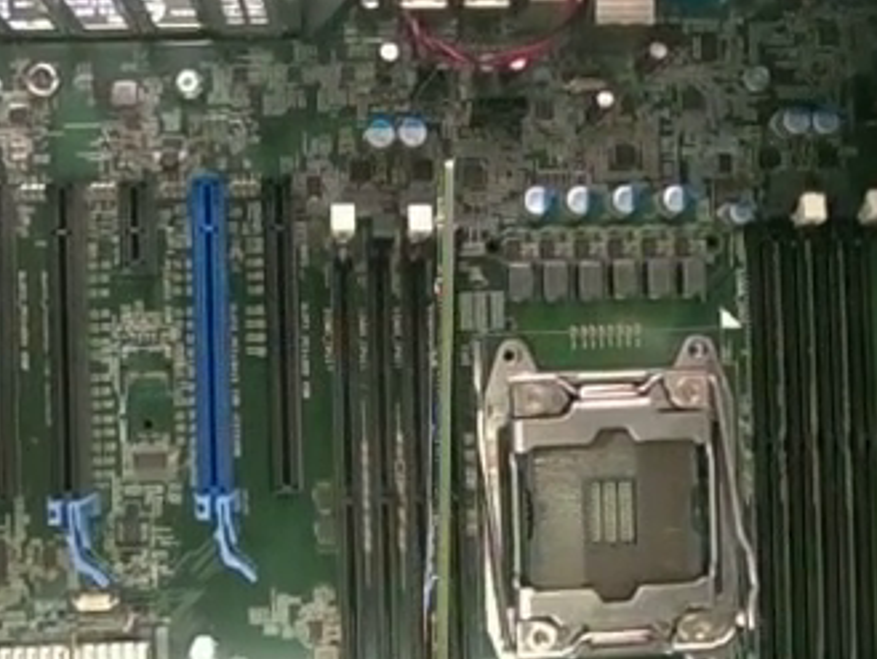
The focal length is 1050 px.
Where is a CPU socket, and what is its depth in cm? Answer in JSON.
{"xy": [617, 545], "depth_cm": 31.0}
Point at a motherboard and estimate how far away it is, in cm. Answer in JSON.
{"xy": [267, 380], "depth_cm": 30.7}
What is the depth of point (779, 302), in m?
0.317
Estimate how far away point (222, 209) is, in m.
0.302
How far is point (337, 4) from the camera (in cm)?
31.2
